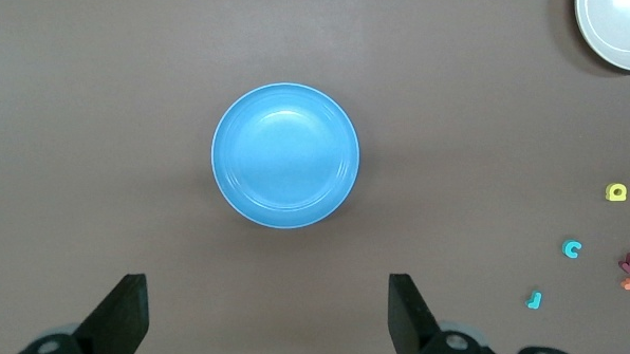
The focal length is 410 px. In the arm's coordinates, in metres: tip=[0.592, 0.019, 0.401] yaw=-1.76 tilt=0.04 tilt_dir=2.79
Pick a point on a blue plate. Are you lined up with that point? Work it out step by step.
Blue plate: at (286, 156)
Where the gripper would land: (289, 136)
Error right in the picture ≈ -0.005 m
Error up in the picture ≈ -0.028 m
Picture right, in the arm's axes = (cos(yaw), sin(yaw)) = (cos(-1.76), sin(-1.76)) = (-0.188, -0.982)
Picture up, in the arm's axes = (-sin(yaw), cos(yaw)) = (0.982, -0.188)
Move = error right × picture right + error up × picture up = -0.005 × (-0.188, -0.982) + (-0.028) × (0.982, -0.188) = (-0.027, 0.010) m
Goal = tip + move = (0.592, 0.019) + (-0.027, 0.010) = (0.565, 0.029) m
Length of the move = √((-0.027)² + 0.010²) = 0.029 m
Lined up (within 0.02 m)? 0.029 ≥ 0.02, so no
